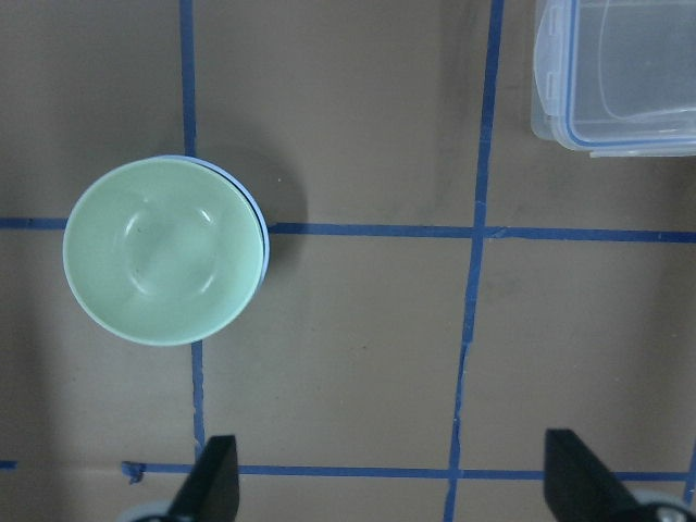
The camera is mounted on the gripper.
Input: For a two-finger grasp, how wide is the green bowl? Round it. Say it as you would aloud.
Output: Fourteen centimetres.
